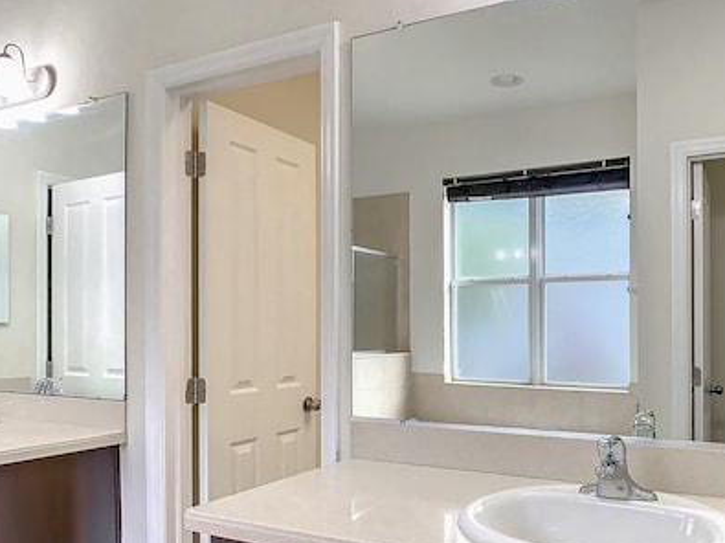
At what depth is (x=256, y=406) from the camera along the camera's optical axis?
7.92 ft

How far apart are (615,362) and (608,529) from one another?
0.38 m

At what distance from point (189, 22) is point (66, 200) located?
82 centimetres

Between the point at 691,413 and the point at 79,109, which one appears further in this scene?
the point at 79,109

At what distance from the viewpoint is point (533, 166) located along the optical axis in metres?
1.59

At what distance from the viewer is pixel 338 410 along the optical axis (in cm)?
178

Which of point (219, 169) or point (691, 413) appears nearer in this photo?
point (691, 413)

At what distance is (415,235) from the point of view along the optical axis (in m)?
1.75

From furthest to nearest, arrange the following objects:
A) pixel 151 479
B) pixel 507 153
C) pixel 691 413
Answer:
pixel 151 479, pixel 507 153, pixel 691 413

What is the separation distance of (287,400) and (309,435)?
213 mm

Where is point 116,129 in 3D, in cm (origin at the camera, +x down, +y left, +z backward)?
(-47, 82, -234)

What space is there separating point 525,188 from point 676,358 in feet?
1.76

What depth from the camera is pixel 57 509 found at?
6.81 ft

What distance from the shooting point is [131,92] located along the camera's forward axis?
232 cm

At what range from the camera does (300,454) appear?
262cm

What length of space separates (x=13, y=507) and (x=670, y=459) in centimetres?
181

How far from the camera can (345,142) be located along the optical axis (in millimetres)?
1815

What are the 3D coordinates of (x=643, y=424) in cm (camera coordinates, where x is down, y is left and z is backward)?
(34, -62, -138)

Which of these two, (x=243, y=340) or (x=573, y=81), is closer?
(x=573, y=81)

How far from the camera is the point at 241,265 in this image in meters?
2.39

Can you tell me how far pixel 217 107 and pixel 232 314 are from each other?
2.32ft

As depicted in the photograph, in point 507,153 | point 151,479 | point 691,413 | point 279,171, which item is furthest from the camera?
point 279,171

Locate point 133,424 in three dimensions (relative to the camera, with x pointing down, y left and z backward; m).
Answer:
(0.51, 0.75, -2.22)
